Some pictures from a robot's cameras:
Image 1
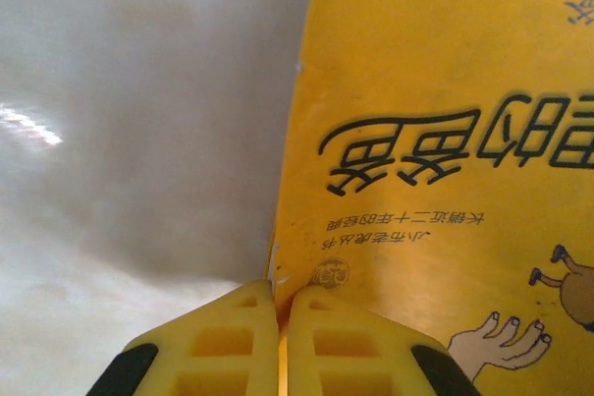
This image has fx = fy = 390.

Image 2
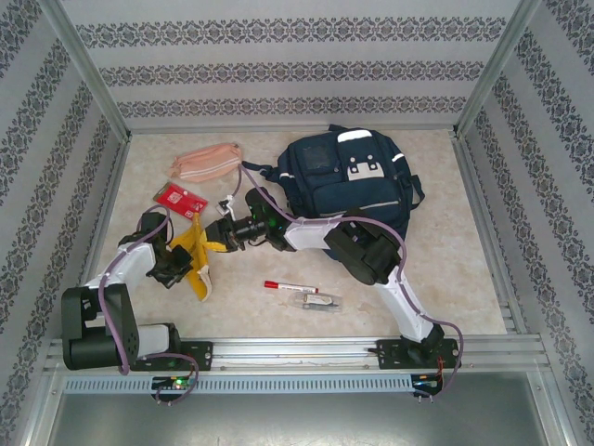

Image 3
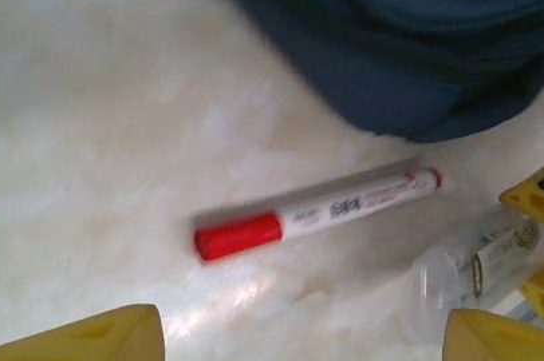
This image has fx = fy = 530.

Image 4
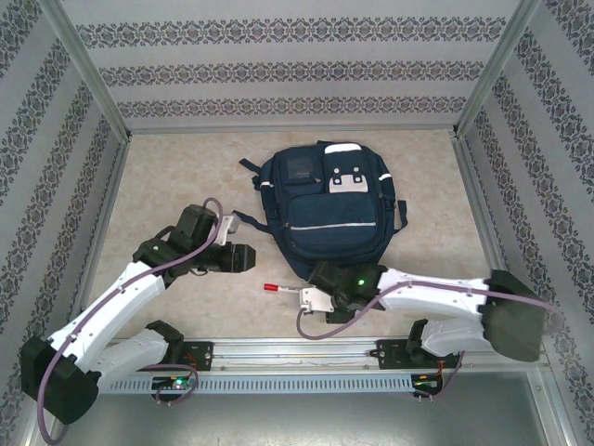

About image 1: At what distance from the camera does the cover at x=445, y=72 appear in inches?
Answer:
Depth: 3 in.
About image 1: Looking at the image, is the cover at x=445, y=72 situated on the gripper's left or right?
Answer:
Confirmed: right.
